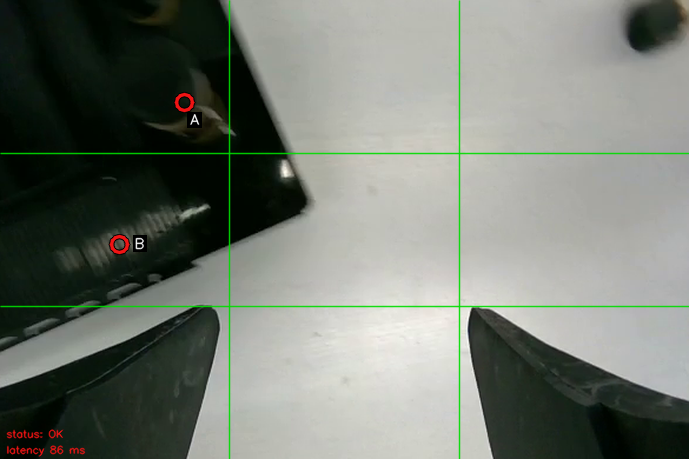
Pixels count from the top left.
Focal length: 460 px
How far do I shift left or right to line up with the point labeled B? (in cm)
14.4 to the left
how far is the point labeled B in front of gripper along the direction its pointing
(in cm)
10.9
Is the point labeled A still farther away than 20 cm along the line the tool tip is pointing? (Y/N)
N.
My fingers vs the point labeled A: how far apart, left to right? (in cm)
7.7 to the left
